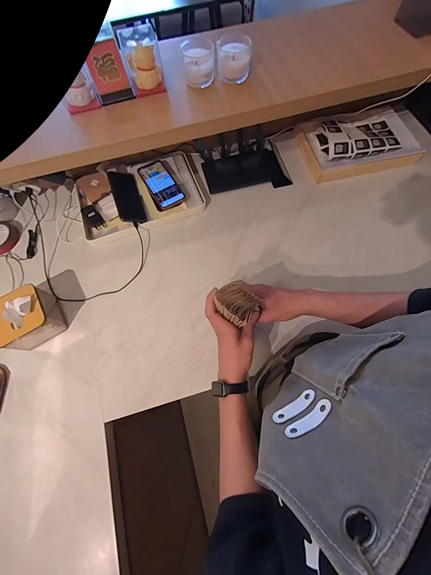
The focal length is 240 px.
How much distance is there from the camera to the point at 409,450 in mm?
169

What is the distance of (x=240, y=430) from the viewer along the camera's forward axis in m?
0.374

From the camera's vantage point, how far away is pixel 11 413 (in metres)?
0.516

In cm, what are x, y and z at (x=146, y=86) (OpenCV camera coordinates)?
(-16.3, -47.3, 55.3)

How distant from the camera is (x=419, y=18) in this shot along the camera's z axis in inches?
25.81

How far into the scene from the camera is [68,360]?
0.556 metres

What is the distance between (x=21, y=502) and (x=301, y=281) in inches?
29.84

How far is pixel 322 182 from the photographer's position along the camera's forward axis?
2.293 ft

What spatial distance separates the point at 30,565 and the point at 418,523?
648mm

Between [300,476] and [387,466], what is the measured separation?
77mm

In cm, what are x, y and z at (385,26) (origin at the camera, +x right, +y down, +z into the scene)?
(45.1, -68.9, 62.4)

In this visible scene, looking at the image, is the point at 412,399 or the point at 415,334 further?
the point at 415,334

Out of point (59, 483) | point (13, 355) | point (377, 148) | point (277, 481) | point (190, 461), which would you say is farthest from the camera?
point (190, 461)

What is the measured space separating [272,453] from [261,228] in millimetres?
545

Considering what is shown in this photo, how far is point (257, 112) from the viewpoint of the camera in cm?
54.4

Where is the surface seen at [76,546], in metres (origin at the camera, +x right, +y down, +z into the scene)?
(-0.256, 0.477, 0.435)

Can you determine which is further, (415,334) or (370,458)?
(415,334)

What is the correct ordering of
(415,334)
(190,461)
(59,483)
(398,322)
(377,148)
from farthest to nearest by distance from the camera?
(190,461) → (377,148) → (59,483) → (398,322) → (415,334)

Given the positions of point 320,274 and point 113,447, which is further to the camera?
point 320,274

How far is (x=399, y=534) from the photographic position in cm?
14.6

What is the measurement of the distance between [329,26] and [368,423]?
92.8 centimetres

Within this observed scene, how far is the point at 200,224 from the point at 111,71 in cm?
37.9

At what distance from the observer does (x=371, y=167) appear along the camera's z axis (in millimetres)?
705
